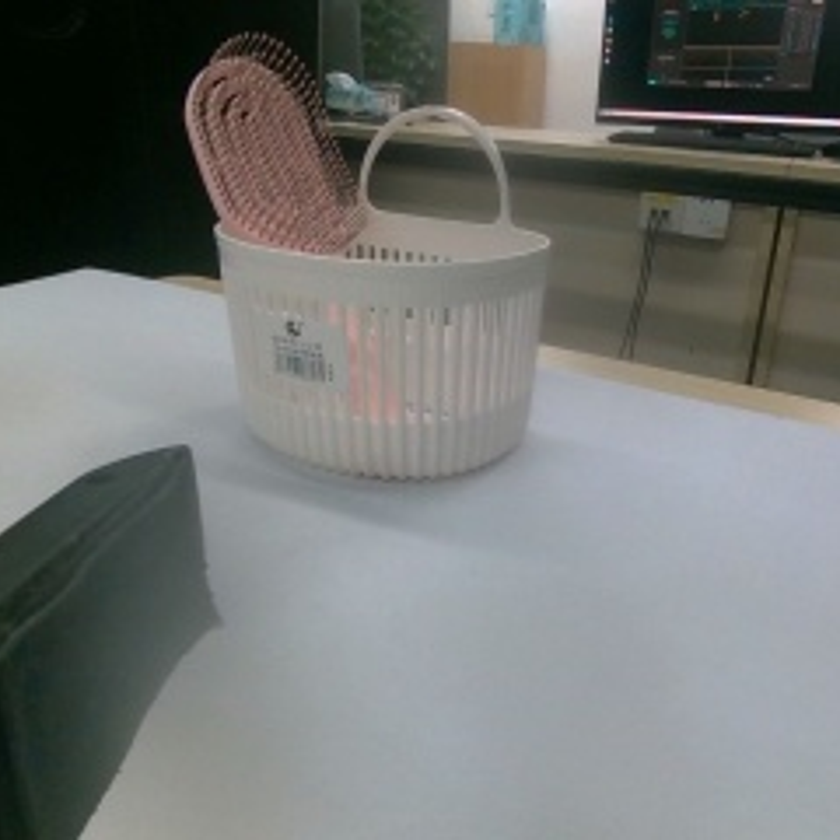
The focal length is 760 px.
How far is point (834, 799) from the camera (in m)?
0.196
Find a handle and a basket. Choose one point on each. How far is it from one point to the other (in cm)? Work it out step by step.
Handle: pixel (428, 113), depth: about 38.2 cm
Basket: pixel (383, 330), depth: about 31.1 cm
Offset across the image: about 11.8 cm
Depth offset = 38.2 - 31.1 = 7.1 cm
Total distance = sqrt(offset across the image^2 + depth offset^2) = sqrt(11.8^2 + 7.1^2) = 13.8 cm
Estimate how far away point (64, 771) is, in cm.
6.3
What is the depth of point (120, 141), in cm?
113.8
